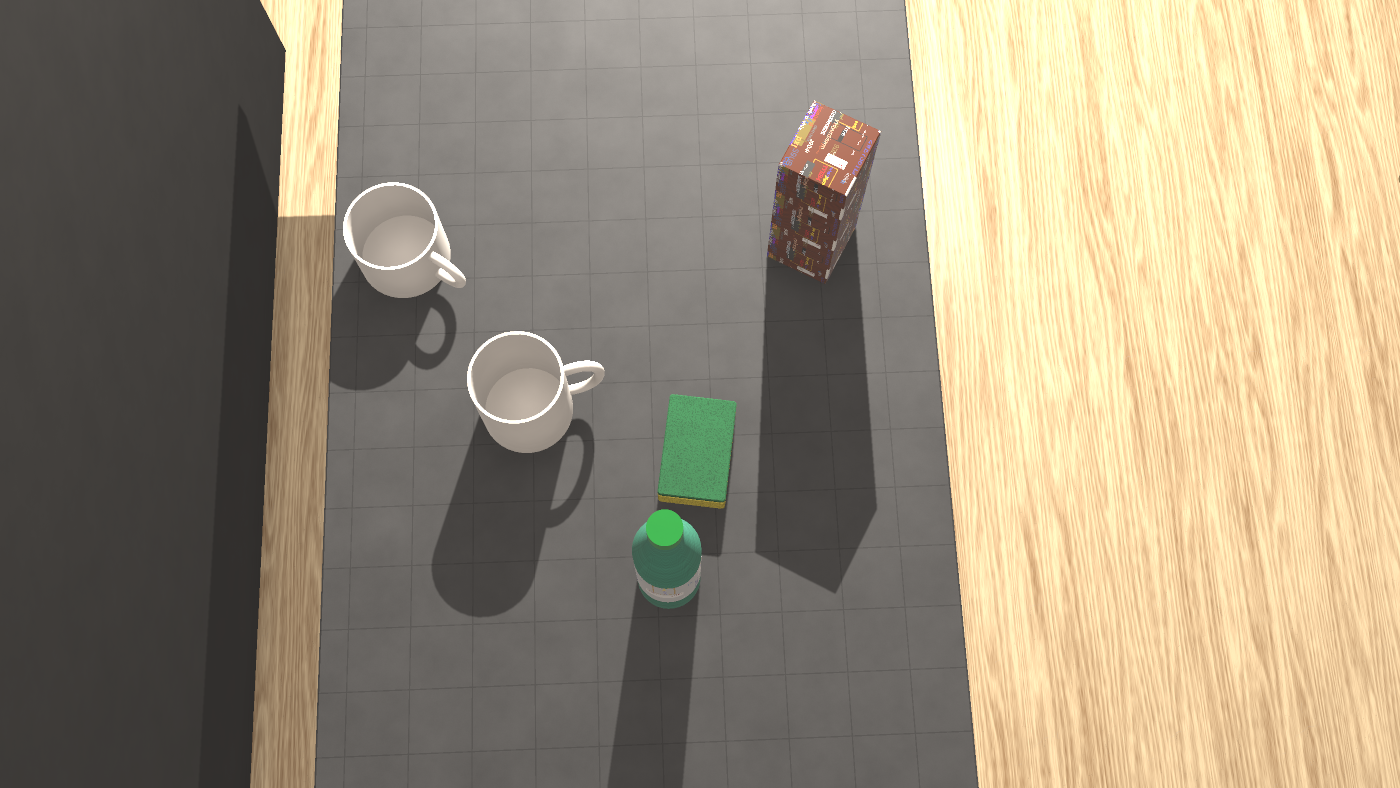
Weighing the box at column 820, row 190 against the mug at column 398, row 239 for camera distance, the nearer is the box.
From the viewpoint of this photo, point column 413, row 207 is 1.46 m away.
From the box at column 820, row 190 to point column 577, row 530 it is 0.40 m.
